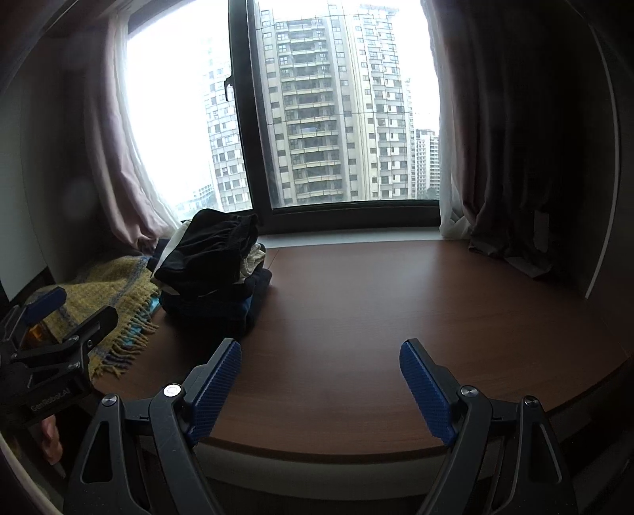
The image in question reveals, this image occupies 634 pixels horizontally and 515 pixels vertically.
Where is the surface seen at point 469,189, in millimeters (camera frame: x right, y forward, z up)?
(418, 583, 234)

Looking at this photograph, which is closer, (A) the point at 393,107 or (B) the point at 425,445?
(B) the point at 425,445

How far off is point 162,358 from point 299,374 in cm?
29.8

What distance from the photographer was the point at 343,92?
656 mm

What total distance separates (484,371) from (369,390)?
0.627 ft

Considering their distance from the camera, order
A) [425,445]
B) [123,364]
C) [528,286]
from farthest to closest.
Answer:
1. [528,286]
2. [123,364]
3. [425,445]

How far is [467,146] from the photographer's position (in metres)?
0.52

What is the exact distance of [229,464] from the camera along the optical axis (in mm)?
234

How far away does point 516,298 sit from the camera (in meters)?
0.43

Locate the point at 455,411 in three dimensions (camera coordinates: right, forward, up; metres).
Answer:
(0.046, 0.066, -0.048)

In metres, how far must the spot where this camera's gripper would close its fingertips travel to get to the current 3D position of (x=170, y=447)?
0.10

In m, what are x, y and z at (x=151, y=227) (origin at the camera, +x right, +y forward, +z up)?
(-0.648, 0.756, 0.165)

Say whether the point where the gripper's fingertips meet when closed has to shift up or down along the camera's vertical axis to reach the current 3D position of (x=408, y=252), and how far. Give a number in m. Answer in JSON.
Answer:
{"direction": "up", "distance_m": 0.089}

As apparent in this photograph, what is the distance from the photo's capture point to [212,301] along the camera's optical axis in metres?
0.41

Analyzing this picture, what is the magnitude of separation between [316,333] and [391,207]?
56.0cm

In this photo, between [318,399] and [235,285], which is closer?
[318,399]

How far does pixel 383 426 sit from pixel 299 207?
0.77 m

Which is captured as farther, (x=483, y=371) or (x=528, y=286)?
(x=528, y=286)

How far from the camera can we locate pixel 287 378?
0.36 meters

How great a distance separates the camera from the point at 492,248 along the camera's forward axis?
60.1 cm

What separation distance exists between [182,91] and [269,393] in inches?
41.90

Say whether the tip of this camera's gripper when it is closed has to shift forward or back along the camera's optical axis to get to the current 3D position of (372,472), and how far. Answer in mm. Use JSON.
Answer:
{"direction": "forward", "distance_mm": 88}

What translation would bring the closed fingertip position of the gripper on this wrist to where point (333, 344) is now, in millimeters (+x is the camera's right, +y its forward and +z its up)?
(17, 289, -92)

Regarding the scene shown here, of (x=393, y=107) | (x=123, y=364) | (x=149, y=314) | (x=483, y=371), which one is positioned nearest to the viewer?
(x=483, y=371)

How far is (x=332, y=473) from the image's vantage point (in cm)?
22.3

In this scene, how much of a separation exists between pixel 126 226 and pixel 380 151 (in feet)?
3.13

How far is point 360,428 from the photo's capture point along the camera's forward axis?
0.906 ft
